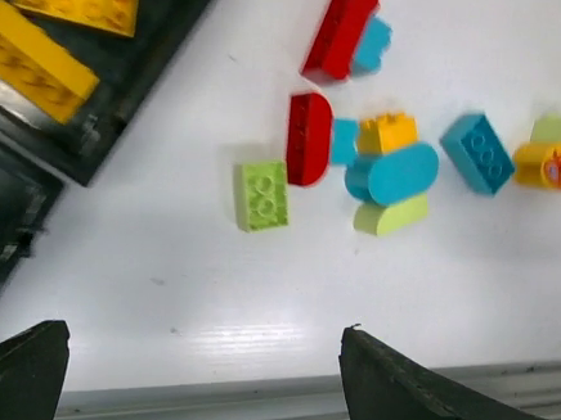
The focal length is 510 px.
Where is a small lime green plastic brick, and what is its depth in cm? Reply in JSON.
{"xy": [260, 181], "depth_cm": 35.1}
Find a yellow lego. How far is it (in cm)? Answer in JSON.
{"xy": [5, 43], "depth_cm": 26.8}
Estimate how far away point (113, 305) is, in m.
0.356
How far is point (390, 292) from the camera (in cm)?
43.5
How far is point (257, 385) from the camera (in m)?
0.417
